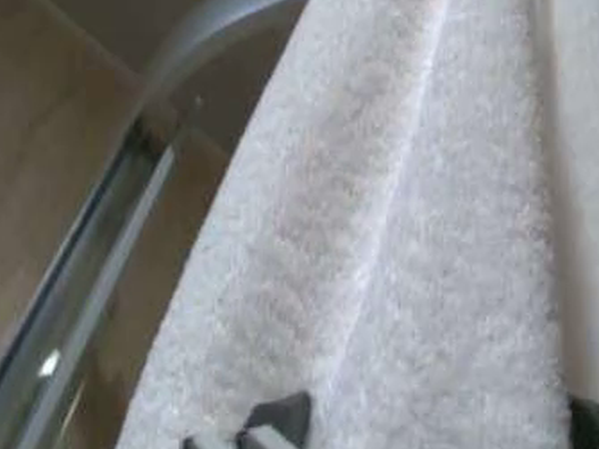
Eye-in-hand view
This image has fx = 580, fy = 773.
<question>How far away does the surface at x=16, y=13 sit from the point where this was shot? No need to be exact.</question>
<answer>105 cm</answer>
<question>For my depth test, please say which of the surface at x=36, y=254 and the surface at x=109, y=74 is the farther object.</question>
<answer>The surface at x=109, y=74</answer>
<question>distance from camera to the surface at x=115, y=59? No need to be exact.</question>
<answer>111 cm</answer>
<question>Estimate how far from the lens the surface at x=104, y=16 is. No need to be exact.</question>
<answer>106 cm</answer>
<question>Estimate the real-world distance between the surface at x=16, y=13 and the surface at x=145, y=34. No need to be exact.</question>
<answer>20 cm</answer>
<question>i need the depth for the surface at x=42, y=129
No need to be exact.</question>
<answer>101 cm</answer>
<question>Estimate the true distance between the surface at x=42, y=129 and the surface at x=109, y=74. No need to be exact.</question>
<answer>14 cm</answer>
